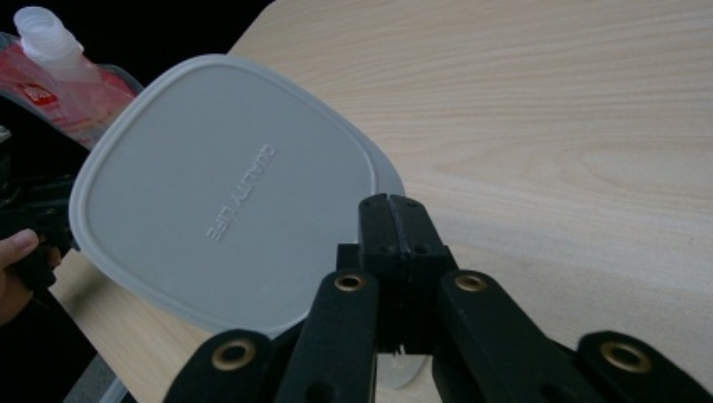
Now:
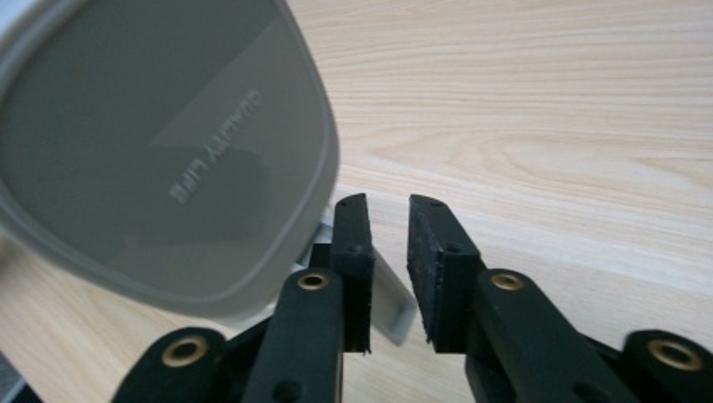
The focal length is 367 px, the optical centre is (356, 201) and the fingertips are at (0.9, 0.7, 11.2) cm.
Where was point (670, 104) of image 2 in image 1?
out of view
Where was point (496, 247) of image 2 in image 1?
[584, 269]
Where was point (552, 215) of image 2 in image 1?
[647, 232]
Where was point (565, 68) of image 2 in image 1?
[650, 62]
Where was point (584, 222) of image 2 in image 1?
[689, 240]
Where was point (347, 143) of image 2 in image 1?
[408, 161]
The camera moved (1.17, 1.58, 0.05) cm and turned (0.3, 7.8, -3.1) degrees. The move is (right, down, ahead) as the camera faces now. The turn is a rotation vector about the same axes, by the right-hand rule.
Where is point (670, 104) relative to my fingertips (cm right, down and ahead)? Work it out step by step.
In image 1: out of view, so can't triangulate
Depth by eye ≈ 20.7 cm
Right of the camera ≈ 17.9 cm
Down from the camera ≈ -5.5 cm
From the fingertips = (right, down, depth) − fingertips = (17.9, -5.5, 20.7) − (0.9, 0.7, 11.2) = (17.0, -6.2, 9.5) cm
Between the fingers? no
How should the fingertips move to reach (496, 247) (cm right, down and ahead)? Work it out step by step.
In image 1: (584, 269)
Lens distortion: small
With the camera's turn undone = (584, 269) rotated by (-0.3, -7.8, 3.1) degrees = (516, 276)
Shift in y = 276 − 247 = 29 px
Pixels from centre = 276 − 201 = 75 px
Depth = (focal length × move down − pixels from centre × move ahead) ÷ shift = (367 × 1.58 − 75 × 0.05) ÷ 29 = (579.86 − 3.75) ÷ 29 = 576.11 ÷ 29 = 19.9 cm
Right of the camera = (x − centre x) × depth ÷ focal length = (496 − 356) × 19.9 ÷ 367 = 7.6 cm
Down from the camera = (y − centre y) × depth ÷ focal length = (247 − 201) × 19.9 ÷ 367 = 2.5 cm
From the fingertips = (right, down, depth) − fingertips = (7.6, 2.5, 19.9) − (0.9, 0.7, 11.2) = (6.7, 1.8, 8.7) cm
Between the fingers? no
